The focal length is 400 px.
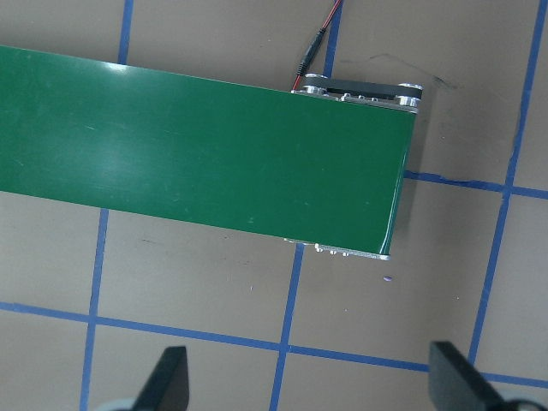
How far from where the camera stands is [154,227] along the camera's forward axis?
0.49 meters

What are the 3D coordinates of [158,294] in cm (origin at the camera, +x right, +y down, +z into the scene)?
(-14.9, 11.2, 49.6)

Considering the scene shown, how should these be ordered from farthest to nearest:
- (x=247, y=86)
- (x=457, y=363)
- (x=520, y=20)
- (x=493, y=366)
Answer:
(x=493, y=366) → (x=520, y=20) → (x=247, y=86) → (x=457, y=363)

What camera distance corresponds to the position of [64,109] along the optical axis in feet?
1.32

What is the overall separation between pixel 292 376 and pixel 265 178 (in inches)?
10.53

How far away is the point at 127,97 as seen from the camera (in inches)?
15.72

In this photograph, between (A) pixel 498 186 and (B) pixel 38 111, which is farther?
(A) pixel 498 186

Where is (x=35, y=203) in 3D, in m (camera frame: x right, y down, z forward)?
(-0.297, -0.002, 0.485)

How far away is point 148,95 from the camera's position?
1.309 ft

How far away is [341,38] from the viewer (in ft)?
1.52

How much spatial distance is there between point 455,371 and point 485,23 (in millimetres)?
468

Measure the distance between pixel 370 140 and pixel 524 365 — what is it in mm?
363

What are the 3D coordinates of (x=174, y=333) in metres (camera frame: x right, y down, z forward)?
(-0.131, 0.163, 0.501)

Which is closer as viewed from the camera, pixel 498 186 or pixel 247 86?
pixel 247 86

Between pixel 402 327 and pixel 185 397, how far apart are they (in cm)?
41.3

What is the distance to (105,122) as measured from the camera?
0.40m

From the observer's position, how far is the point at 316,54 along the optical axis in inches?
18.30

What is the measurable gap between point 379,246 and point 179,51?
320 mm

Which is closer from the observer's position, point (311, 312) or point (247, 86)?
point (247, 86)

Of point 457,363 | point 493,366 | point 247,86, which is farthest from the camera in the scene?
point 493,366

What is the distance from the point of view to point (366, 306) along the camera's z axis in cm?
49.6

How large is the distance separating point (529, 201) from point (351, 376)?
1.014ft

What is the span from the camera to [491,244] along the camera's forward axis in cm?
48.7
